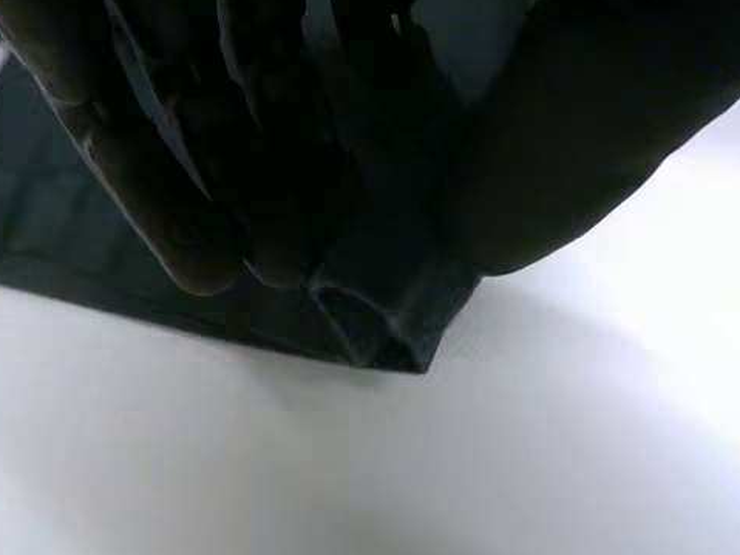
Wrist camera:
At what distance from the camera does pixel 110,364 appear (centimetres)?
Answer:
19.7 centimetres
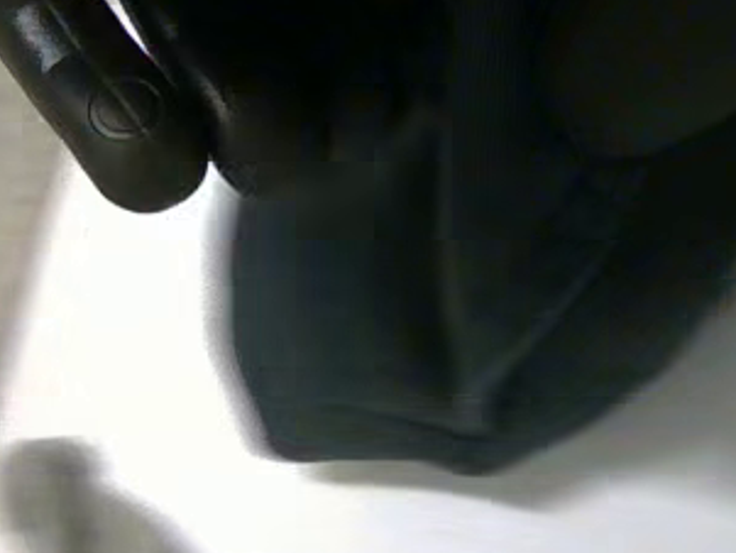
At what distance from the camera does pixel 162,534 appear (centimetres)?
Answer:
29.6 centimetres
